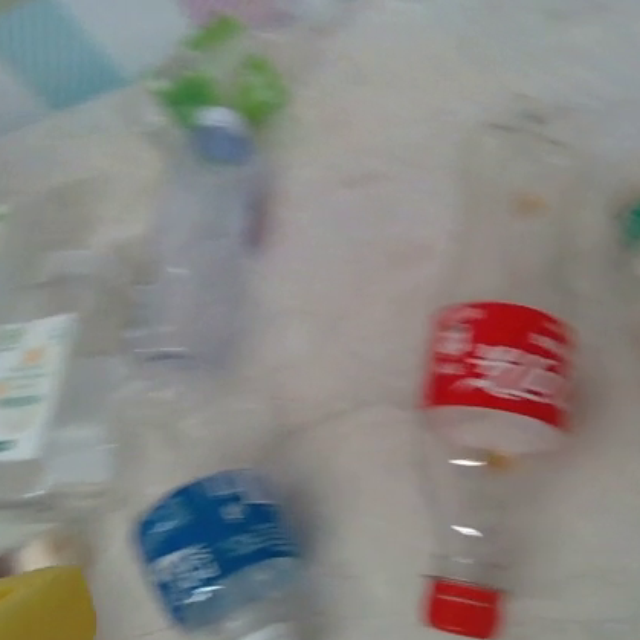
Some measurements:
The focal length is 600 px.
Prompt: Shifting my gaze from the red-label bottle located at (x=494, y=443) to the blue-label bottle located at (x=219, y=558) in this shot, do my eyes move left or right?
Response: Left

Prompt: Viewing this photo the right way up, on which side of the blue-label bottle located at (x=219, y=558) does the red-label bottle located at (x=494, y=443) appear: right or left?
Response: Right

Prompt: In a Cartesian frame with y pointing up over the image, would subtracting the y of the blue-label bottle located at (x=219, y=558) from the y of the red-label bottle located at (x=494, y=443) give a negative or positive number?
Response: Positive

